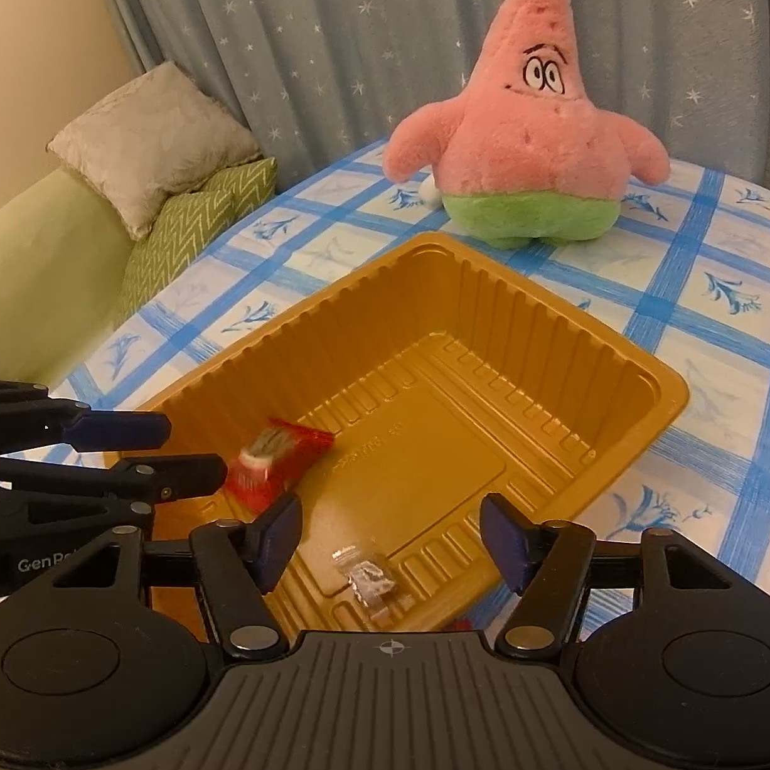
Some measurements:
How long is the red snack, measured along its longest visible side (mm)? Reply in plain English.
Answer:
Looks like 62 millimeters.
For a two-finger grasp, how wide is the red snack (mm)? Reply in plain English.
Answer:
Something like 37 millimeters.
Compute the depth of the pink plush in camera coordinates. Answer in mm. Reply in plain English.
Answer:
That's 299 millimeters.
